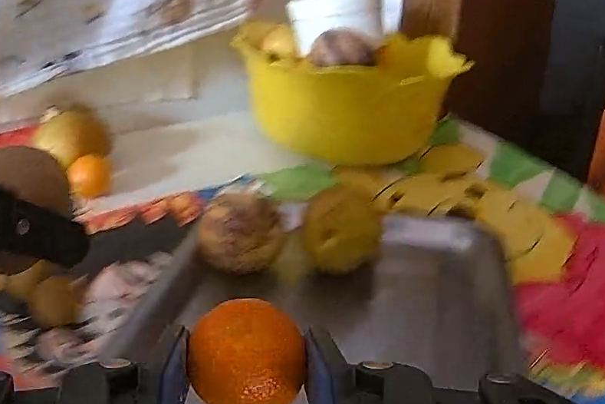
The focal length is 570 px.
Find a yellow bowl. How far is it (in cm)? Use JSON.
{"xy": [344, 115], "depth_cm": 44.0}
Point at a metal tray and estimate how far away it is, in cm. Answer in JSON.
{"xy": [433, 306], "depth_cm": 31.3}
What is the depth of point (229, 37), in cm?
56.7
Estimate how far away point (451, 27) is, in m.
0.552
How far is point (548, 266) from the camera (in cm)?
36.6
